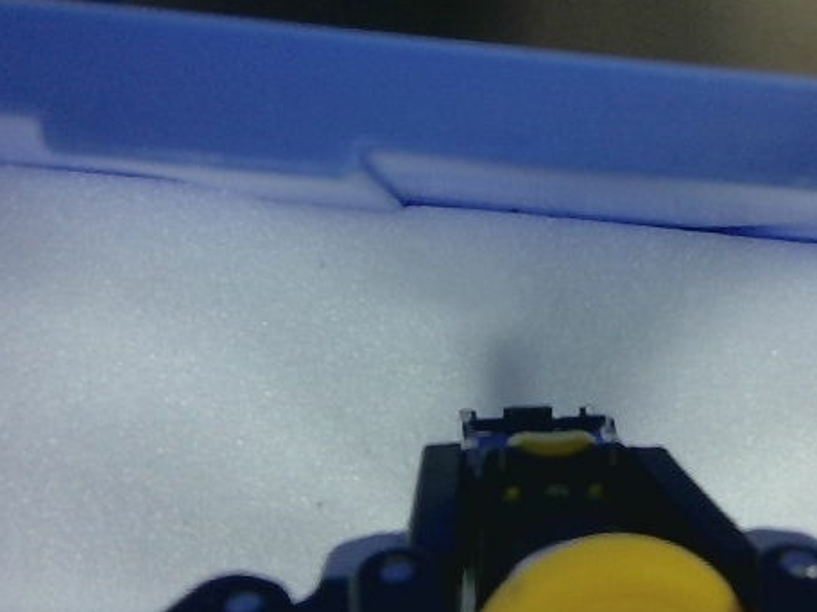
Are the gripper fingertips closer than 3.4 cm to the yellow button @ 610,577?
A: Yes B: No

B

